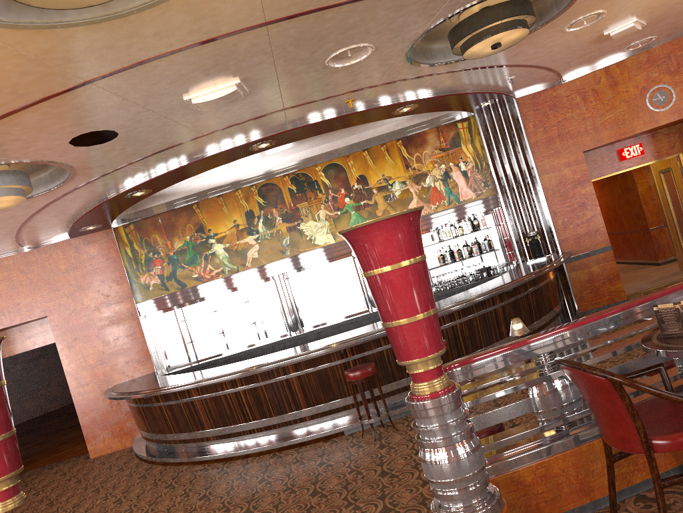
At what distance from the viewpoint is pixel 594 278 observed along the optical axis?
9.26 meters

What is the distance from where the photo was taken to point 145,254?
9911mm

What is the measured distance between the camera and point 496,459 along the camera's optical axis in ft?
9.35

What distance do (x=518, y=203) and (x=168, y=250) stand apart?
227 inches

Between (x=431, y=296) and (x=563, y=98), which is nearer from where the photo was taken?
(x=431, y=296)

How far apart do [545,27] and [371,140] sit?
12.7 feet

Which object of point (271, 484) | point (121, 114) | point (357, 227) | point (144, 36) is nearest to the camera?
point (357, 227)

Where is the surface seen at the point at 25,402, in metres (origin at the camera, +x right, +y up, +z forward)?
(-10.21, -4.45, 19.12)

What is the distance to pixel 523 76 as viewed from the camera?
8.12m

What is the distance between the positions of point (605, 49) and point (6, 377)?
750 inches

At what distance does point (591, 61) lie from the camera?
8.51m

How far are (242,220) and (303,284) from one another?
1479 millimetres

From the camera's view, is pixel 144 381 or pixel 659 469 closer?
pixel 659 469

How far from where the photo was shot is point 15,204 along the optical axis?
607 centimetres

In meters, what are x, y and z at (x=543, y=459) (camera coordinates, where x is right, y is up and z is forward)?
(0.97, -0.93, 2.82)

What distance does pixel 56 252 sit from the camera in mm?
9689

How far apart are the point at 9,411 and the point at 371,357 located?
14.9ft

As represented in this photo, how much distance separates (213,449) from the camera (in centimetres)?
745

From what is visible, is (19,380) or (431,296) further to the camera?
(19,380)

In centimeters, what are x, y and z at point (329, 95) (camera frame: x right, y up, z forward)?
(-12, 178, 623)

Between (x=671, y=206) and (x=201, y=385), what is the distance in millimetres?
8456

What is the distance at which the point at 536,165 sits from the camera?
9.27 metres

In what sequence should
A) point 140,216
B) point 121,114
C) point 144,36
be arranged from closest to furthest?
point 144,36, point 121,114, point 140,216
